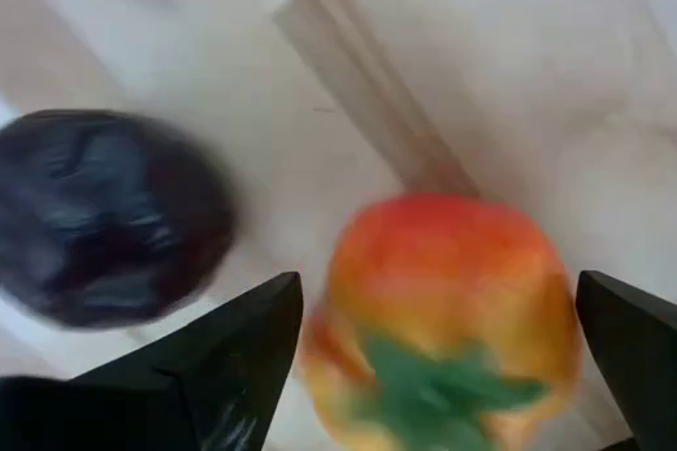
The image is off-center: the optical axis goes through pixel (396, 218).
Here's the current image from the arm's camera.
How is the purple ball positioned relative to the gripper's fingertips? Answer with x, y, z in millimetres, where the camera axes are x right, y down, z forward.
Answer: [-81, -20, -11]
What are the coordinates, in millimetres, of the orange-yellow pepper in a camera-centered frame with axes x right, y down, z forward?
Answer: [10, 23, 100]
